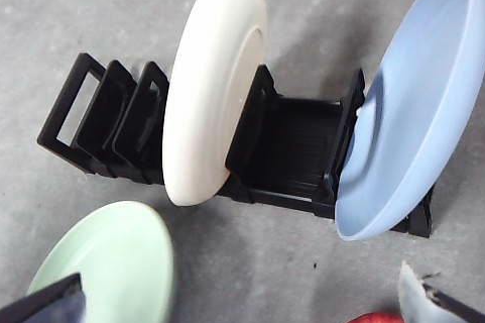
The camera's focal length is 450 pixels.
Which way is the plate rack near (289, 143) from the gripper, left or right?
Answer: right
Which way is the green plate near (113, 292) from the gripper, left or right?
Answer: left
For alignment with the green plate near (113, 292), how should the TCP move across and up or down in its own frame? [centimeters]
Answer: left by 13.1 cm, down by 17.7 cm
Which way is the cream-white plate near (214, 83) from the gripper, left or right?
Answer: left
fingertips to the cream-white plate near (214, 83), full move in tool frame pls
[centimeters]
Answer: left by 2.1 cm, up by 3.4 cm, forward by 19.7 cm
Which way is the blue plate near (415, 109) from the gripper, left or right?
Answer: right
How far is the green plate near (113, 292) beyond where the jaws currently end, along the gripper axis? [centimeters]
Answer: 27.1 cm
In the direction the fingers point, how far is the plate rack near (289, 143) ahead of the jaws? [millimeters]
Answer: 327 mm
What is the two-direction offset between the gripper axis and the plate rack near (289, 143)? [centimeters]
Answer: right by 4.4 cm, down by 4.1 cm
